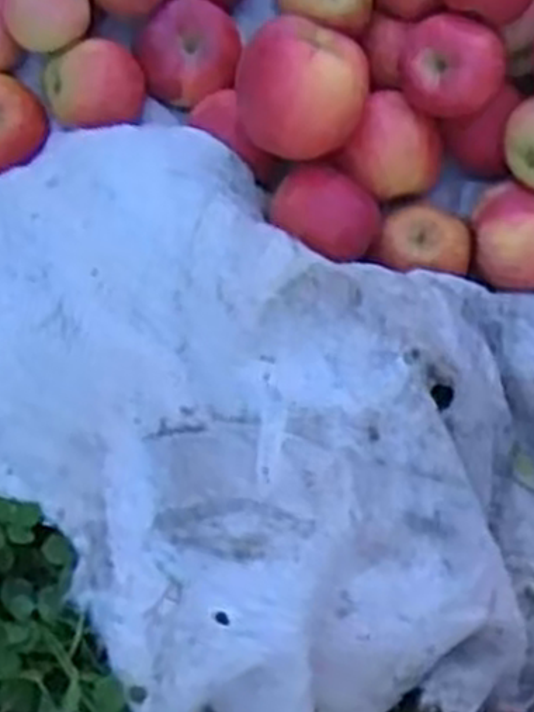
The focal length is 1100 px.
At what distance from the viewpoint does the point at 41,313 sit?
2.027 ft

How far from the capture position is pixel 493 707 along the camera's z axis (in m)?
0.636

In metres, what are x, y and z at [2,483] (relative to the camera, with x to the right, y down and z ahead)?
(-0.151, 0.072, 0.631)

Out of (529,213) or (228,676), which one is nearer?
(228,676)

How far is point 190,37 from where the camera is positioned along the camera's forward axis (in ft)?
2.327

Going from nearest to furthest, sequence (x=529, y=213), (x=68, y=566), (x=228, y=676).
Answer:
(x=228, y=676)
(x=68, y=566)
(x=529, y=213)

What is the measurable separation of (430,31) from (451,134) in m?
0.078

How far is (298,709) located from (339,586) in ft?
0.205

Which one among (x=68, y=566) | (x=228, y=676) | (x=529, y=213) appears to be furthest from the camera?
(x=529, y=213)

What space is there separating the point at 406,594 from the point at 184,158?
28.3 cm

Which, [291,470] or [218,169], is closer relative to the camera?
[291,470]

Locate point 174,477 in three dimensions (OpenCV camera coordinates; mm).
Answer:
(-49, 64, 592)

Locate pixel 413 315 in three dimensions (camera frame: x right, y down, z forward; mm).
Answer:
(80, -22, 604)

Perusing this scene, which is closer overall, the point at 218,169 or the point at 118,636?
the point at 118,636

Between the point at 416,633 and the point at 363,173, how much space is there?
28.1cm

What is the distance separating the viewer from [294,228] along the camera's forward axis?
26.47 inches

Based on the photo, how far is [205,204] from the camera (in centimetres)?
62.7

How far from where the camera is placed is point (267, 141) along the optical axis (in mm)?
649

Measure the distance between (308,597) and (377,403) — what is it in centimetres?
10.2

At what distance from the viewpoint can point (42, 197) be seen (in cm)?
64.5

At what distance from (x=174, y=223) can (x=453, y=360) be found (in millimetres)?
173

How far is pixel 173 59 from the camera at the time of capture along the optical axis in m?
0.711

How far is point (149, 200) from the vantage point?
2.067 ft
